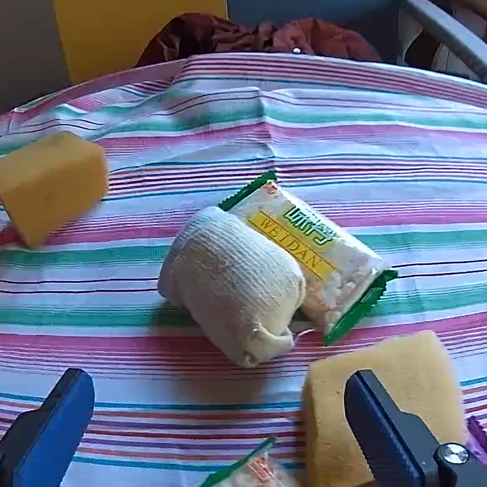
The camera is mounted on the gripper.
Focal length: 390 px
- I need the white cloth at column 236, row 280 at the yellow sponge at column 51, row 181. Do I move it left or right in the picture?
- left
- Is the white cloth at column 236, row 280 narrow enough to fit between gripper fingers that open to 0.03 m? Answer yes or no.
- no
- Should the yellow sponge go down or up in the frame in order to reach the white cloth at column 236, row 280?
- down
